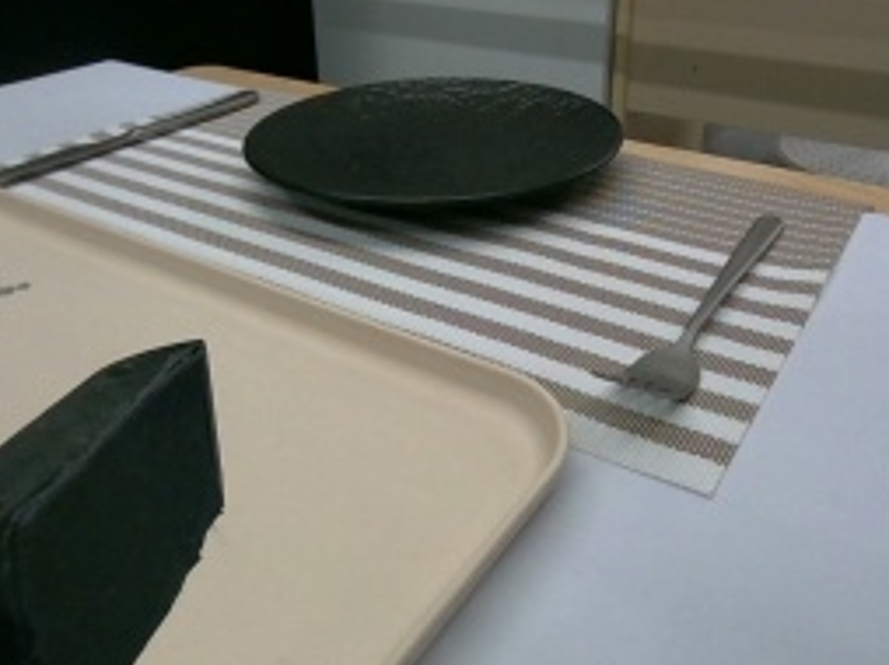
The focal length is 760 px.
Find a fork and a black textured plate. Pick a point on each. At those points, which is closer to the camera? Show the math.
Fork: at (666, 369), depth ≈ 26.4 cm
Black textured plate: at (446, 141), depth ≈ 44.3 cm
Compare the depths: 26.4 < 44.3
Closer to the camera: fork
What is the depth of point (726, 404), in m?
0.252
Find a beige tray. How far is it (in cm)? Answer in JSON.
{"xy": [393, 446], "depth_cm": 23.2}
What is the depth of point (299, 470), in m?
0.224
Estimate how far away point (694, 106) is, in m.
1.472
